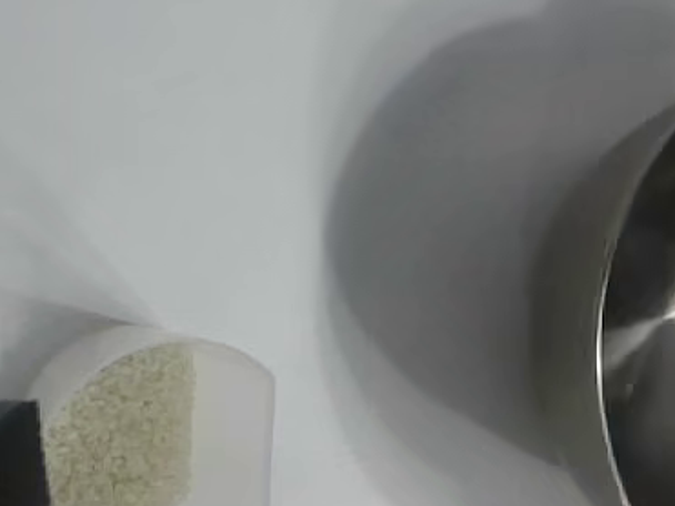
Can you tell how far the spot at column 388, row 159 is from the camera?
A) 238 mm B) 110 mm C) 351 mm D) 162 mm
C) 351 mm
Does the spot at column 40, row 270 sit beyond the 510 mm mark from the camera?
A) Yes B) No
B) No
How far does the spot at column 310, row 472 lie from the point of view of this shot?
A) 349 mm B) 223 mm C) 545 mm
A) 349 mm
In the actual world, the spot at column 428, row 230 is how far from the spot at column 230, row 446?
A) 279 mm B) 110 mm C) 175 mm
B) 110 mm
Looking at this photo, what's the depth of the spot at column 166, row 26?
A) 320 mm B) 193 mm
A) 320 mm
How far away does the spot at column 428, row 230 sit from the point where this was shot?
A) 563 mm B) 359 mm
B) 359 mm
